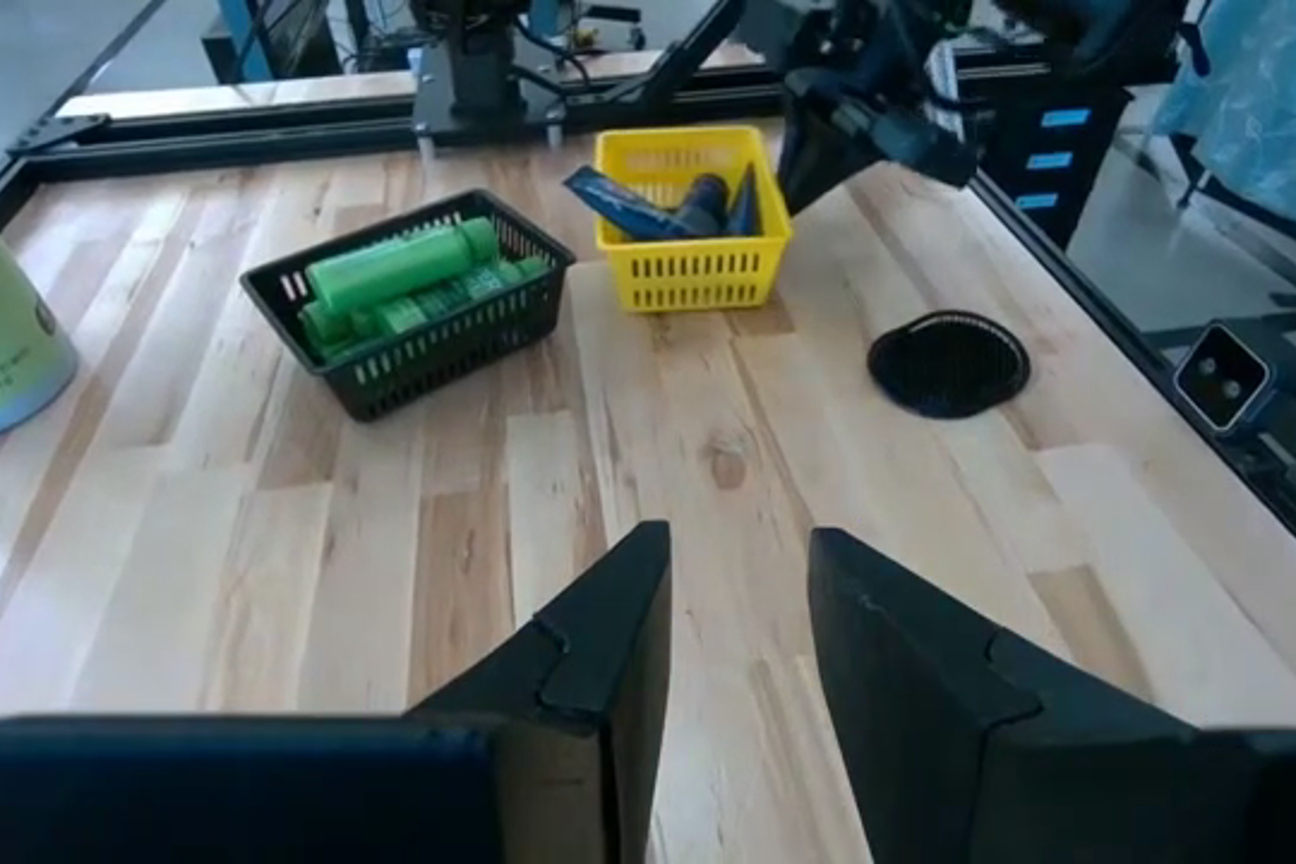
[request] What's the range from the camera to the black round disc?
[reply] 44.2 cm
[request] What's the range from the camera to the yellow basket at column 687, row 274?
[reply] 46.0 cm
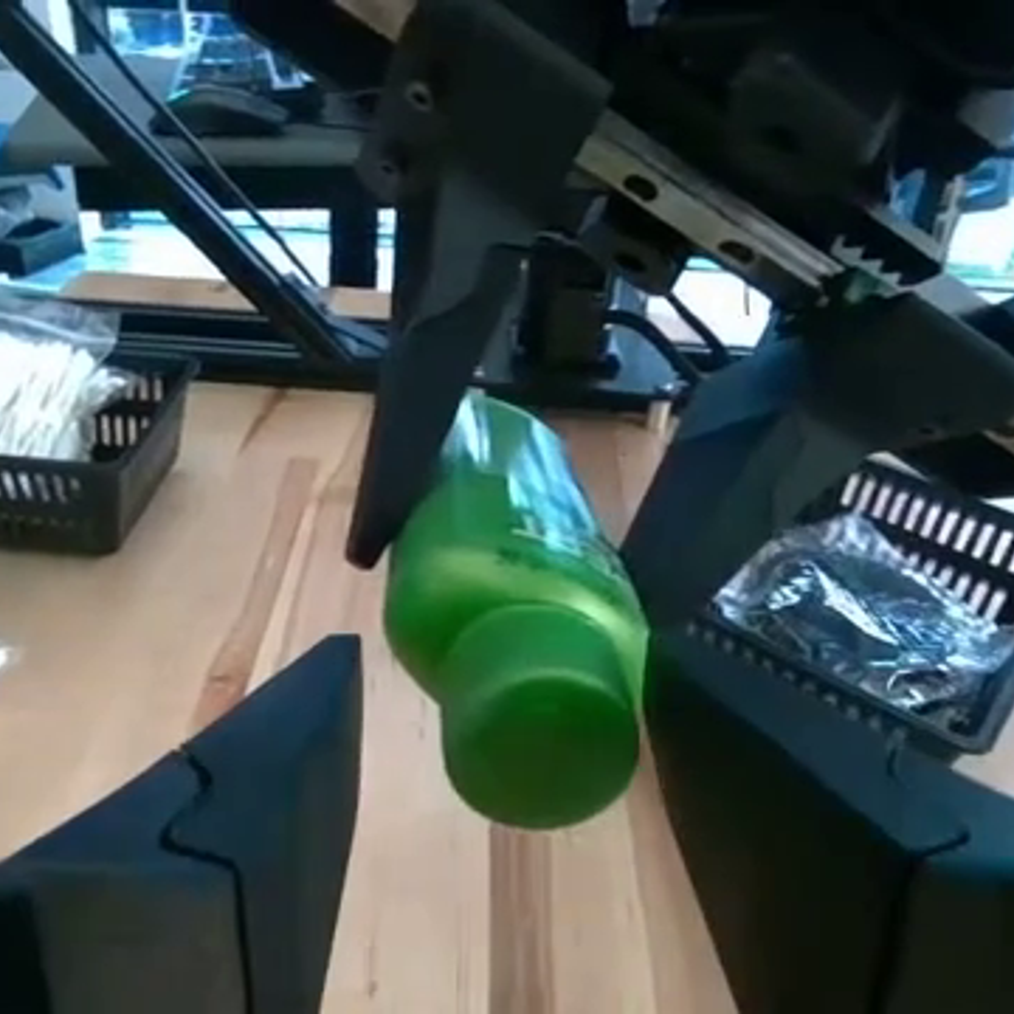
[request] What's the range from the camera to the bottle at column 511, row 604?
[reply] 11.0 cm
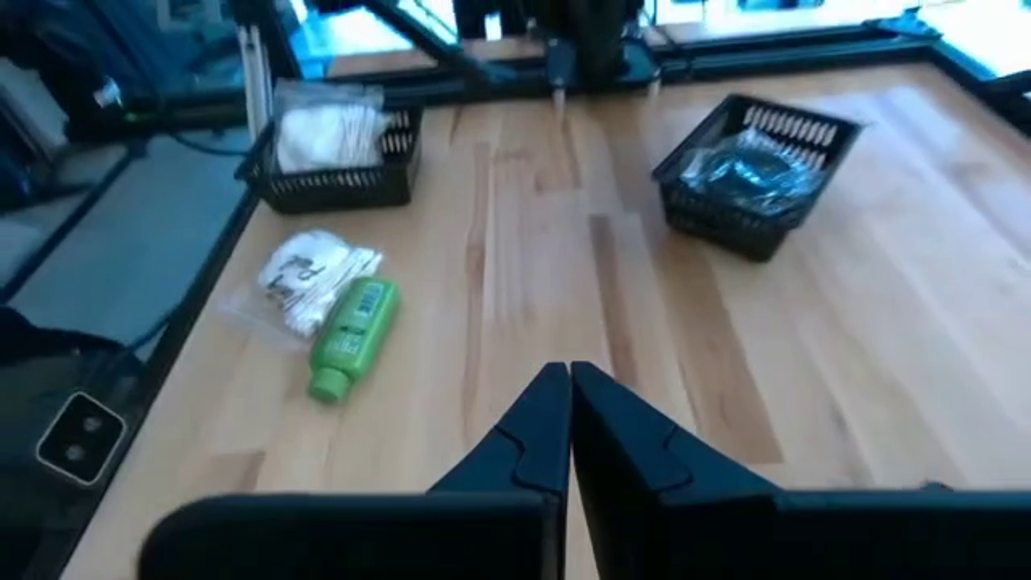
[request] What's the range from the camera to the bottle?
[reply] 34.2 cm
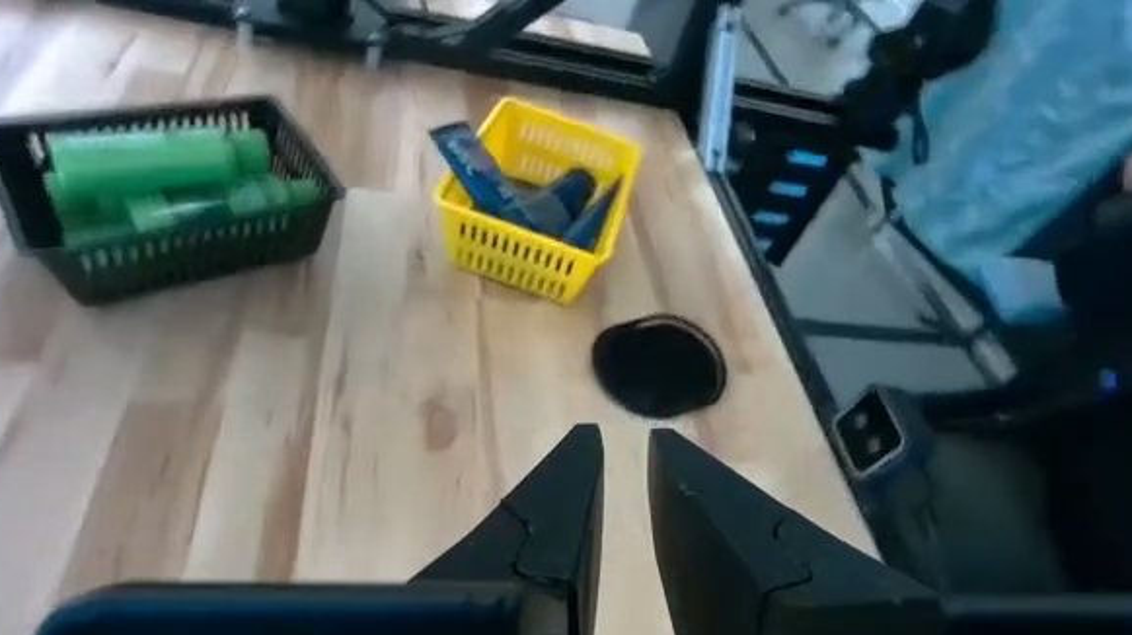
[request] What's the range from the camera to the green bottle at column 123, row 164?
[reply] 31.3 cm
